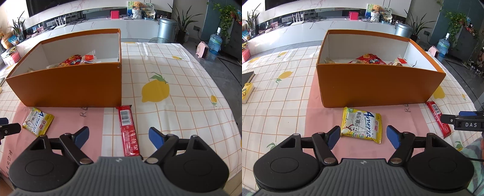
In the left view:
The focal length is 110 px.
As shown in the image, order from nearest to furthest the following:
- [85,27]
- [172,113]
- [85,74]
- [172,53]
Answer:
1. [85,74]
2. [172,113]
3. [172,53]
4. [85,27]

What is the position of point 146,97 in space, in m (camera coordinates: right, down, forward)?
(0.065, -0.011, 0.273)

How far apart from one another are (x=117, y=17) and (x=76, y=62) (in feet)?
4.94

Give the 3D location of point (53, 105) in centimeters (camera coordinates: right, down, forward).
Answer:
(-16.5, 0.8, 24.8)

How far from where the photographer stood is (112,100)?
0.779 ft

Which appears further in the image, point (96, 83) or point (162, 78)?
point (162, 78)

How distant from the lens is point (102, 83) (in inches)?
7.78

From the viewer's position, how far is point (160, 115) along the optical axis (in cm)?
23.4

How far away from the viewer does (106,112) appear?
250mm

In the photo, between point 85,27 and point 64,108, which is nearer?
point 64,108

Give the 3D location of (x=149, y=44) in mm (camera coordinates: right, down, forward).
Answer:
(139, -273, 474)

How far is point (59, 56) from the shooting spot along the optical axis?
358 mm

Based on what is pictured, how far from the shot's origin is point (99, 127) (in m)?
0.23

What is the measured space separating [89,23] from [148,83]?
4.933 ft

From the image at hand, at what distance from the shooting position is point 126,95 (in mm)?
280

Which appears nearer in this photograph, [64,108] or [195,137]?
[195,137]

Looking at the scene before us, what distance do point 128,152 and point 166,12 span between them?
6.697 feet

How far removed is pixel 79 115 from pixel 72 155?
0.19 meters

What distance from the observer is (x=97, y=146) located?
0.20m

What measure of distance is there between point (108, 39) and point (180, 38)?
1766mm

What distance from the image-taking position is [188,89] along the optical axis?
293mm

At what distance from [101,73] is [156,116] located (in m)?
0.14

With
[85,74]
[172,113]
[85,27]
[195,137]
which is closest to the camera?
[195,137]
